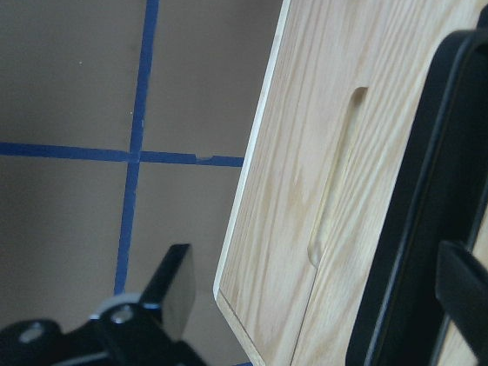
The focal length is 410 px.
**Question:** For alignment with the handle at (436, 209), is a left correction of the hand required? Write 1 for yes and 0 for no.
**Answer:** 0

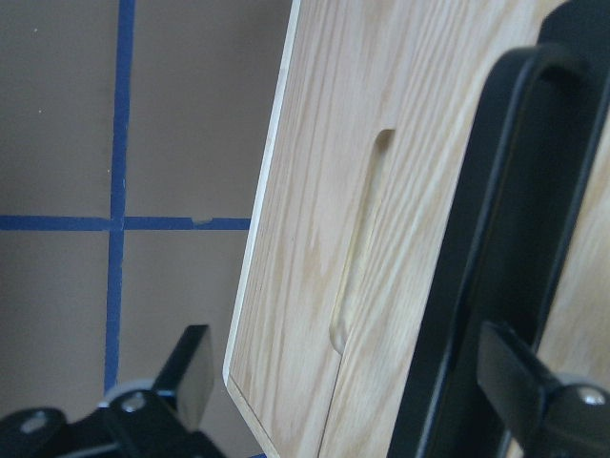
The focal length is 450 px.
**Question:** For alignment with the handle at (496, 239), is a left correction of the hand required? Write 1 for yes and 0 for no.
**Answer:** 0

